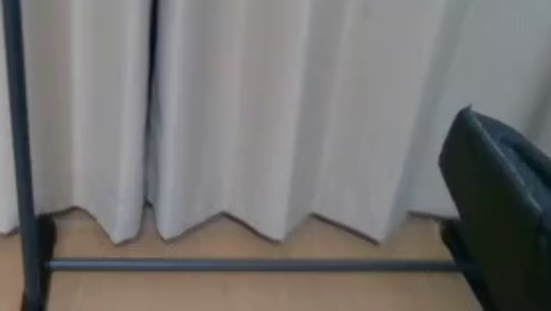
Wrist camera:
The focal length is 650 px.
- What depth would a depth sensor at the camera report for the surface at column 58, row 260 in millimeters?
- about 1061 mm
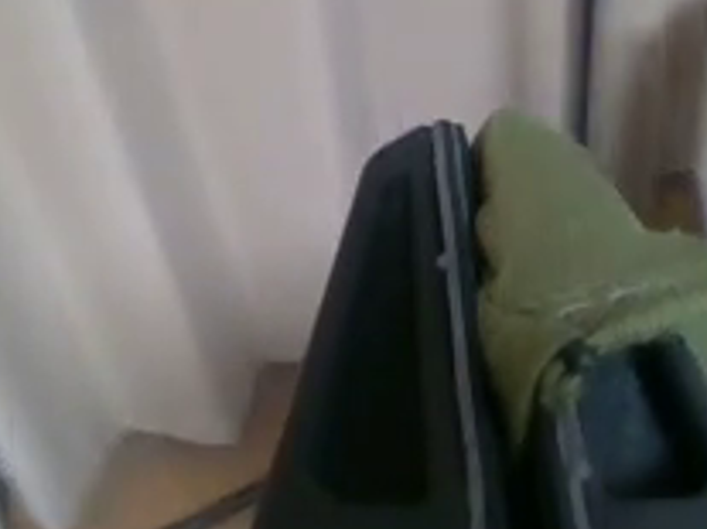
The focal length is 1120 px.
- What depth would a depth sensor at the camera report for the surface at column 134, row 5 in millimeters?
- about 899 mm
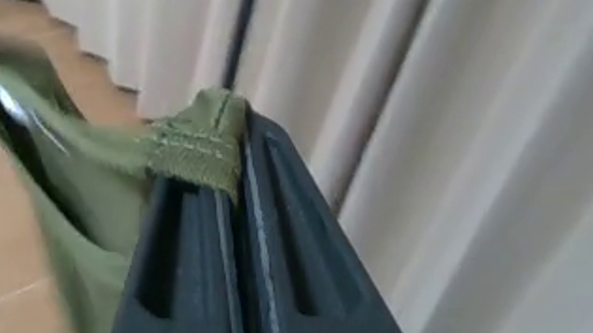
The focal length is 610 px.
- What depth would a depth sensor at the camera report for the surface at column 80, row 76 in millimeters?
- about 1488 mm
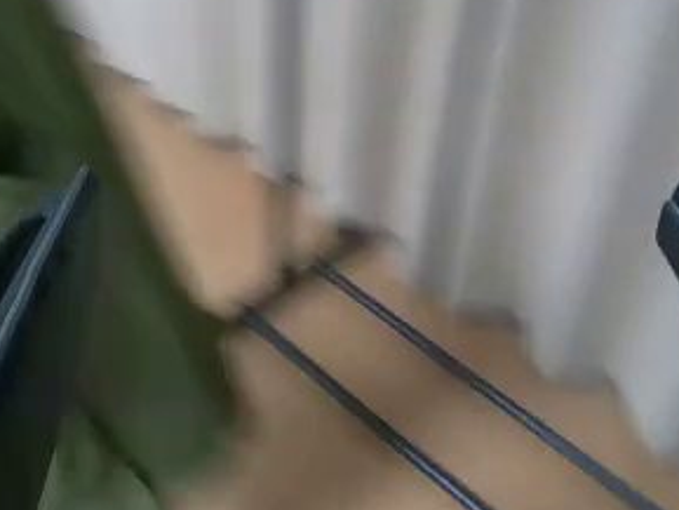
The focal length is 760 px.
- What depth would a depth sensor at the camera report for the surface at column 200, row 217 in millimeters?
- about 1320 mm
